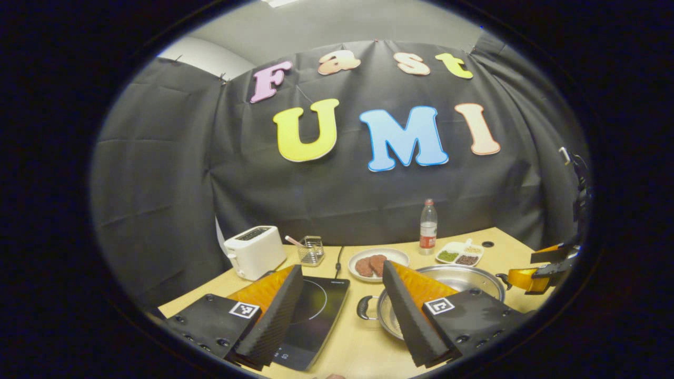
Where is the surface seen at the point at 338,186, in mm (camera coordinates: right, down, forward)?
(9, -30, 753)

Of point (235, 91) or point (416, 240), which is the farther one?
point (235, 91)

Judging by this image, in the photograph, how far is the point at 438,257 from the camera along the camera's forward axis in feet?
1.58

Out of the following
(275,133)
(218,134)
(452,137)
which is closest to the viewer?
(452,137)

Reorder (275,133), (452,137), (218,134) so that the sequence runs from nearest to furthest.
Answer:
(452,137), (275,133), (218,134)

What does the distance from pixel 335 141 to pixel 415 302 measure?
0.75 m

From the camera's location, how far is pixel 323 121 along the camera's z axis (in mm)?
744

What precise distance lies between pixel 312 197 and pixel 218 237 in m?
0.72

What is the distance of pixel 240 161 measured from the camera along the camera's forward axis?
849mm

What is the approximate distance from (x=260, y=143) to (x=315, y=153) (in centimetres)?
34.1

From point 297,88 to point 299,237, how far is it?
0.94 m

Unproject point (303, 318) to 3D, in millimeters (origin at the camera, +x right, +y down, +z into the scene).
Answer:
(-73, 314, 264)

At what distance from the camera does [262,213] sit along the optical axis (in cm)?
84.1

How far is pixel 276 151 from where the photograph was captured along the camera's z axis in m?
0.80

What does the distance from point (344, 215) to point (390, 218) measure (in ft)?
0.68

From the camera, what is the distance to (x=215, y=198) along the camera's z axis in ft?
2.96

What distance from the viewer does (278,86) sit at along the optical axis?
2.594ft

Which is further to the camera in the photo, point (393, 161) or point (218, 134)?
point (218, 134)

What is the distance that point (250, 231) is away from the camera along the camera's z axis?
0.61 meters

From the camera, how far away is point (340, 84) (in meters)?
0.72

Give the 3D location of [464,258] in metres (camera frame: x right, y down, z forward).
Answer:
(0.442, 0.259, 0.417)

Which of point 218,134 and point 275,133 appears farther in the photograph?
point 218,134

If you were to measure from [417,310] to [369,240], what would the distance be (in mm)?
714
